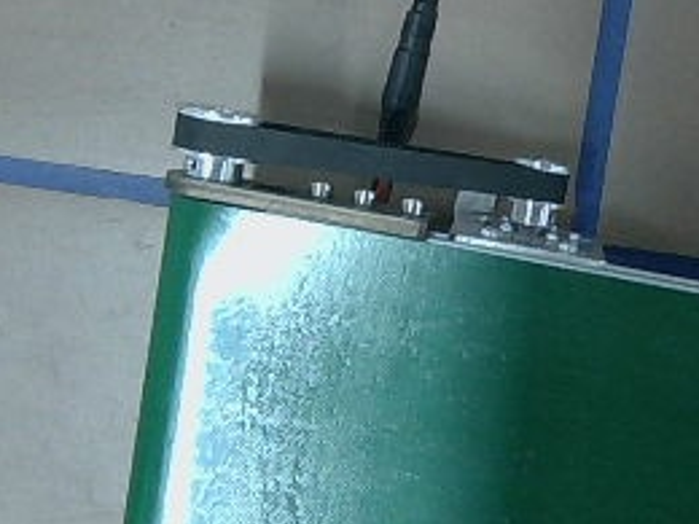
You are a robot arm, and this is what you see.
(1) i need the depth for point (216, 385)
[cm] A rough figure will do.
Solution: 40 centimetres.
(2) Please report the distance between the lens and point (184, 522). [cm] A rough figure will do.
Solution: 40 centimetres.
(3) between point (684, 253) and point (660, 399) which is further from camera
Solution: Point (684, 253).
(4) What's the distance to point (692, 141) from the camera position, in cm? A rough figure will do.
Solution: 43 centimetres.
